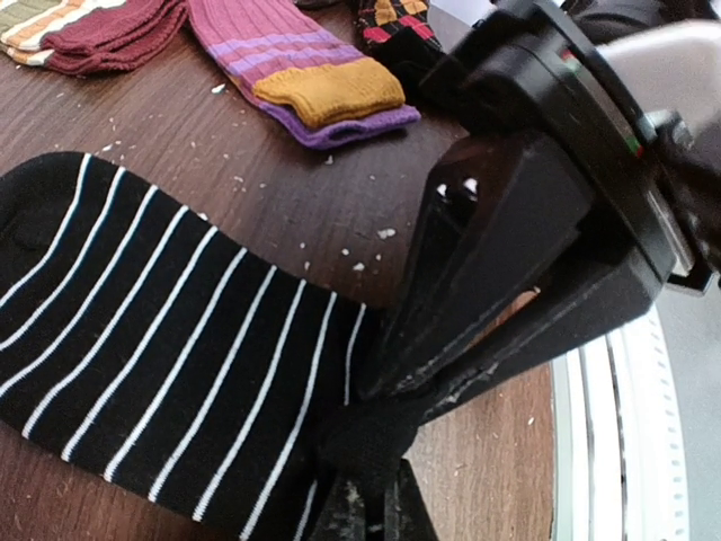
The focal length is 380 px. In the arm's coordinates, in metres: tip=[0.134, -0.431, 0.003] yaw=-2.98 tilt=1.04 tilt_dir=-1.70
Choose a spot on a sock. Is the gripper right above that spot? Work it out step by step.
Sock: at (178, 366)
Going straight down, the gripper lands at: (374, 474)
Offset right in the image ~ -0.055 m
Offset up in the image ~ 0.023 m
Image right, in the arm's axes = (cos(yaw), sin(yaw)) = (cos(-2.98), sin(-2.98)) = (-0.987, -0.161)
Image up, in the arm's axes = (-sin(yaw), cos(yaw)) = (0.161, -0.987)
Move = offset right * image right + offset up * image up = -0.055 * (-0.987, -0.161) + 0.023 * (0.161, -0.987) = (0.058, -0.014) m
New position = tip + move = (0.134, -0.431) + (0.058, -0.014) = (0.192, -0.445) m
Length of the move = sqrt(0.058**2 + (-0.014)**2) = 0.060 m
Lined up (within 0.02 m)? 0.060 >= 0.02, so no
